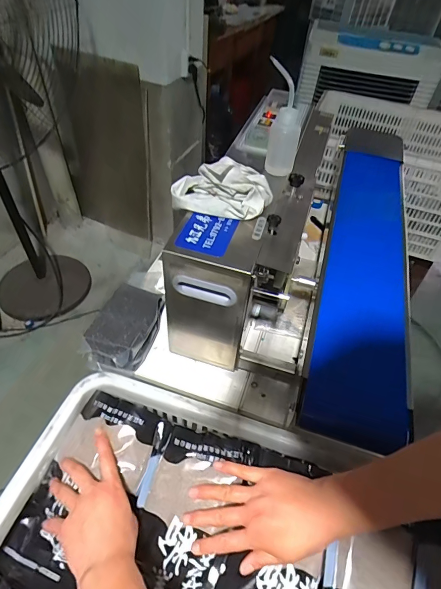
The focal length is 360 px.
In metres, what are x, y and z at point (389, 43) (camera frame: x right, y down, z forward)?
(0.782, -1.160, 1.675)

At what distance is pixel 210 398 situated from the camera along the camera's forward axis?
65.8 centimetres

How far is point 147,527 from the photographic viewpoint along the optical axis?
0.441 m

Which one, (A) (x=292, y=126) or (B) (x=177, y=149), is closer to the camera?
(A) (x=292, y=126)

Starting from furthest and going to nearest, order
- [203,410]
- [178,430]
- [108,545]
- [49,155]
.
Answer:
[49,155], [203,410], [178,430], [108,545]

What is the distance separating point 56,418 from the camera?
49.9 centimetres

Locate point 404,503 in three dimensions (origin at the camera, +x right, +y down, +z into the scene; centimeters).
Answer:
(17.4, 19.8, 34.3)

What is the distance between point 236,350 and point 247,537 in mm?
292

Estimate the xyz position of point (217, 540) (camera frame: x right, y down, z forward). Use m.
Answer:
(-0.003, 0.271, 0.400)

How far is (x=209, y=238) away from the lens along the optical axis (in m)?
0.532

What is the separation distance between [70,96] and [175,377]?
1.365 meters

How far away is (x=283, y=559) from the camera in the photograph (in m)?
0.374

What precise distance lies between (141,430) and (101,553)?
14.4 centimetres

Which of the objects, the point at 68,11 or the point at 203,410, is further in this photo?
the point at 68,11

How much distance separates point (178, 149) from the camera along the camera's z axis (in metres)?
1.556

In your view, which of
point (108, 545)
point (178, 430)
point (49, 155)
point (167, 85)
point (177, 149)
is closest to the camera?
point (108, 545)

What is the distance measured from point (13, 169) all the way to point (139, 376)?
150.8cm

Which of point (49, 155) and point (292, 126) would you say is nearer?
point (292, 126)

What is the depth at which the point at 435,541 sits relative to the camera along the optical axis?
1.305 ft

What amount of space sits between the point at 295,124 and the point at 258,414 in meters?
0.495

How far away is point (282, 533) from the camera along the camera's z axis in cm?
37.3

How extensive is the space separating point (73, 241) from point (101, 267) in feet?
0.718

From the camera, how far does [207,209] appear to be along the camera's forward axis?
1.837 ft
